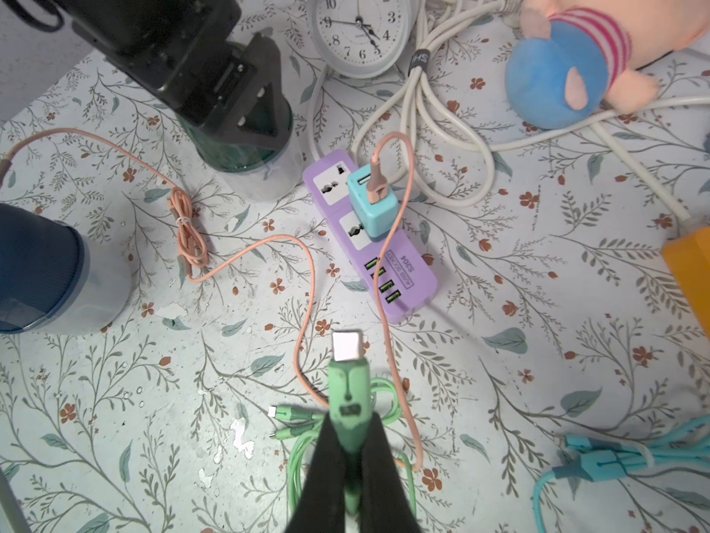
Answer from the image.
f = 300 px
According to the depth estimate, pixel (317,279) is 28 centimeters from the camera.
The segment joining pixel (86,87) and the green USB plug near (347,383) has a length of 57 centimeters.
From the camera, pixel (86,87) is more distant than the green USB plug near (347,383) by 34 centimeters.
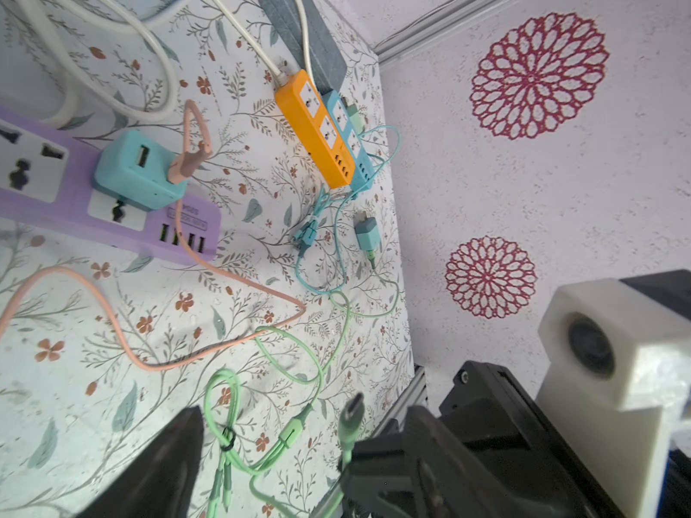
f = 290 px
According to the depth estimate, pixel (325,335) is 41 centimeters from the camera.
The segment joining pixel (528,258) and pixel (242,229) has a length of 58 centimeters.
